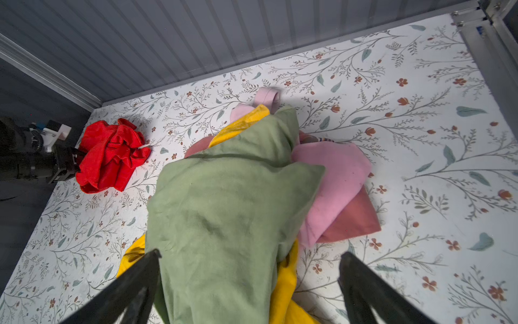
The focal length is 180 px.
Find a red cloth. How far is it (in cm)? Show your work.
Location: (110, 143)
Edge pixels: (110, 125), (115, 187)
Span in the image = sqrt((115 - 110)^2 + (187 - 125)^2) = 62 px
Real span: about 15.9 cm
Distance from the camera = focal length * real span / span in the image = 180 * 15.9 / 62 = 46.2 cm
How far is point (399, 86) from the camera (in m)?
0.33
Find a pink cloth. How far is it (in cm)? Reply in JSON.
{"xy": [346, 163], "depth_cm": 26.4}
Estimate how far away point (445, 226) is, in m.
0.24
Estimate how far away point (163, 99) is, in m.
0.59
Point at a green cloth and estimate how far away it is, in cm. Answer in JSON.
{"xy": [229, 205], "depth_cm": 20.4}
